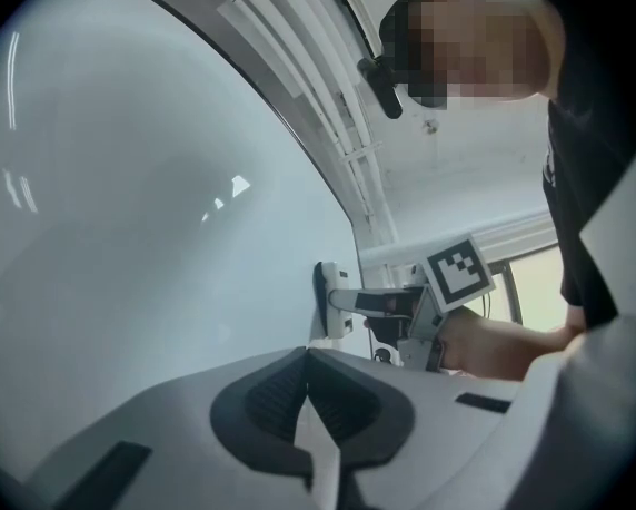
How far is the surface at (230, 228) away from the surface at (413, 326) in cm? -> ~20.4cm
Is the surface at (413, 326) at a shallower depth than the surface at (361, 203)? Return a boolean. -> true
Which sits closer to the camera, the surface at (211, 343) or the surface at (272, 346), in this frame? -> the surface at (211, 343)
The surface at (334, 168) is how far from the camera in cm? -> ~213.4cm
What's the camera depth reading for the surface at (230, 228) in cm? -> ~14.6cm
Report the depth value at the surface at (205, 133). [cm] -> ~13.3cm
